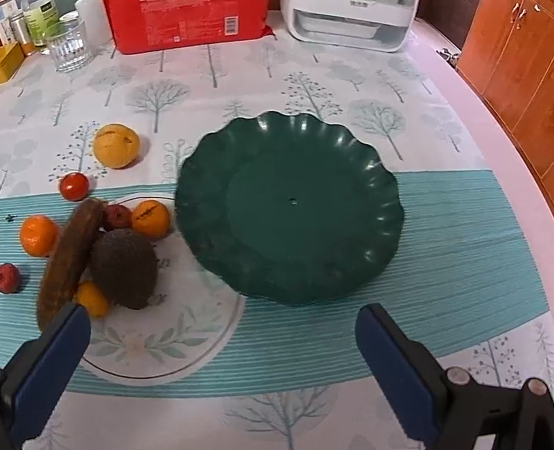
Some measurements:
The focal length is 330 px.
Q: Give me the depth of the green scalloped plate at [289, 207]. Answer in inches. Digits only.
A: 13.7
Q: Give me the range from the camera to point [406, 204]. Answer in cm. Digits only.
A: 37.7
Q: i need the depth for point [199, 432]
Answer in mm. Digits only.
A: 230
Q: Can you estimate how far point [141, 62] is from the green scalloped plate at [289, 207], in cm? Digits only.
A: 38.9
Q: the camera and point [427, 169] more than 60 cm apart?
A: no
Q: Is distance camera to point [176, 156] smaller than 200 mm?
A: no
